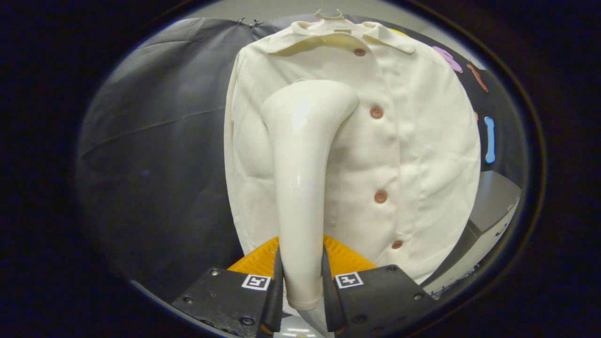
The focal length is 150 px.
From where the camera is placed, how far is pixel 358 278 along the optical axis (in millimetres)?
61

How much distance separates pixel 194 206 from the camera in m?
0.292

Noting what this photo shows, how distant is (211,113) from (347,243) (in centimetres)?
43.5

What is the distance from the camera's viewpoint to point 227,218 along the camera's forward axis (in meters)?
0.348

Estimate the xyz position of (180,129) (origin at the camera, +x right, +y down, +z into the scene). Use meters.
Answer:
(-0.299, -0.124, 0.261)

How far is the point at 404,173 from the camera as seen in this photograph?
14.1 cm

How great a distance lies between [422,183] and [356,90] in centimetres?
13.9

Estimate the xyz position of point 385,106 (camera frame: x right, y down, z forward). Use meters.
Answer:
(0.086, -0.084, 0.133)

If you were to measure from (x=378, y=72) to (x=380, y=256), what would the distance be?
263 mm

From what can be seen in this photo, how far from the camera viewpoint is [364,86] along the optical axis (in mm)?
134

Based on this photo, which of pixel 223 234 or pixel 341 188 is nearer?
pixel 341 188

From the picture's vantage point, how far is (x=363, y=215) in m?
0.158

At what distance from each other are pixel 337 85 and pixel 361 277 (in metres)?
0.183

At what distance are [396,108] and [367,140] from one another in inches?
2.23

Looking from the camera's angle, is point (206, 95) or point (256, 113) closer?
point (256, 113)

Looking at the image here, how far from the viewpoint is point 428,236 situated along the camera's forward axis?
0.475 ft

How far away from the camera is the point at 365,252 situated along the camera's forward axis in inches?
6.39

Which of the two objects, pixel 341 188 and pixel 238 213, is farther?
pixel 238 213

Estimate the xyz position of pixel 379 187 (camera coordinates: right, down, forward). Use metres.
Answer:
(0.079, 0.015, 0.150)

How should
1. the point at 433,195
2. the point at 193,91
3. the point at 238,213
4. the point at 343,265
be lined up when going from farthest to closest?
the point at 193,91, the point at 238,213, the point at 433,195, the point at 343,265

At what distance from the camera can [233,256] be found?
0.348m

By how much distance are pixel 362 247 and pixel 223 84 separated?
0.532 m

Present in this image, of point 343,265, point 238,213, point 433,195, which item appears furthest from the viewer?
point 238,213
